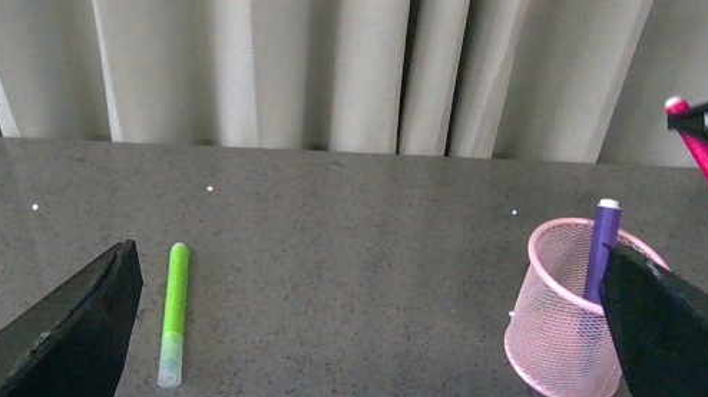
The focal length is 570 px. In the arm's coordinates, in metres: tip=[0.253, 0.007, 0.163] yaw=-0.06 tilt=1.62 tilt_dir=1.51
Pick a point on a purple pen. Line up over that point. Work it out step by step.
Purple pen: at (605, 231)
Going straight down, the gripper lands: below the picture
Offset right in the picture: about 0.198 m
Offset up in the picture: about 0.238 m
Picture right, in the arm's axes = (cos(yaw), sin(yaw)) = (cos(-0.06), sin(-0.06)) = (0.998, -0.060)
Picture up, in the arm's axes = (-sin(yaw), cos(yaw)) = (0.060, 0.998)
Move = offset right * picture right + offset up * picture up = 0.198 * (0.998, -0.060) + 0.238 * (0.060, 0.998) = (0.212, 0.226) m
Goal = tip + move = (0.253, 0.007) + (0.212, 0.226) = (0.465, 0.233) m
Distance to move = sqrt(0.212^2 + 0.226^2) = 0.310 m
Lined up before moving (within 0.02 m)? 0.310 >= 0.02, so no
